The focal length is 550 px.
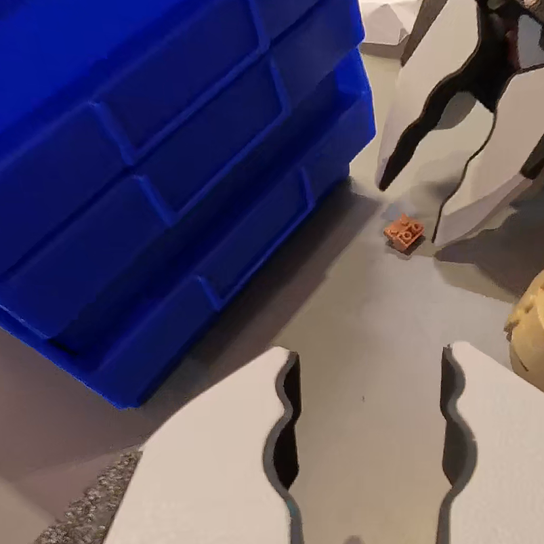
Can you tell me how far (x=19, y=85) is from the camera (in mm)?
189

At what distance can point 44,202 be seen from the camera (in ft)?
0.640

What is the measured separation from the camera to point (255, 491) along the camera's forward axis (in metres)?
0.081

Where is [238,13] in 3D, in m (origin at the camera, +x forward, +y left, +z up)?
(0.232, 0.007, 0.089)

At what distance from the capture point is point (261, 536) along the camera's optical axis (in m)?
0.072

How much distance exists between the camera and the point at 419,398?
227 millimetres

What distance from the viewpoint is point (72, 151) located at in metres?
0.198

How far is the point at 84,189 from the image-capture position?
0.667ft

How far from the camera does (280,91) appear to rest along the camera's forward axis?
0.254m

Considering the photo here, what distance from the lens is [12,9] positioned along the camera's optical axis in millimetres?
177
